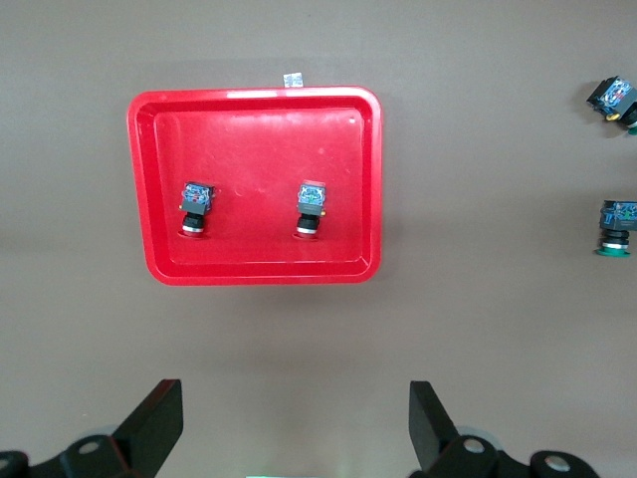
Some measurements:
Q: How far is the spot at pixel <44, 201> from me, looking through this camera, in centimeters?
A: 55.6 cm
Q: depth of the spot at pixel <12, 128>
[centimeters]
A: 53.1 cm
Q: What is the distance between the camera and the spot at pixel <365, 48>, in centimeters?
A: 50.2 cm
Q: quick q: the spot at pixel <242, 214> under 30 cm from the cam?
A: Nope
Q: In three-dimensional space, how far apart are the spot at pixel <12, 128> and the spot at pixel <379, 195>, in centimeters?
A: 51.6 cm
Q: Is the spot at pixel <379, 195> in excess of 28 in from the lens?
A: Nope
